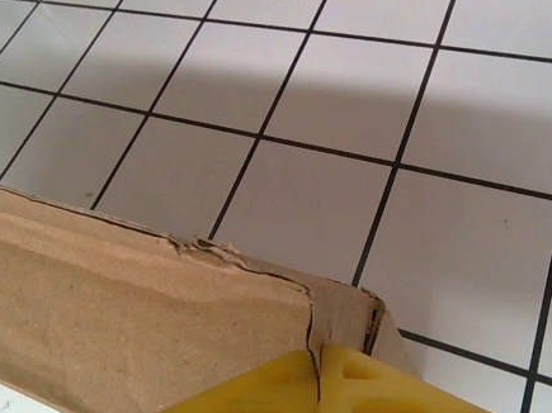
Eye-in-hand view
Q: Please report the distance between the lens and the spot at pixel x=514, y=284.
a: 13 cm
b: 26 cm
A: b
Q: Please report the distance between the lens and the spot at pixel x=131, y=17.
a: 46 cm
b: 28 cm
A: a
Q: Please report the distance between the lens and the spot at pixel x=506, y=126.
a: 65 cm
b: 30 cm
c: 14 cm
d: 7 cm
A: b
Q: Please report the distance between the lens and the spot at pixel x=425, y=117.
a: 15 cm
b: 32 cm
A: b
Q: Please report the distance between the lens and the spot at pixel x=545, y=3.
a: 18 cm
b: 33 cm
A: b
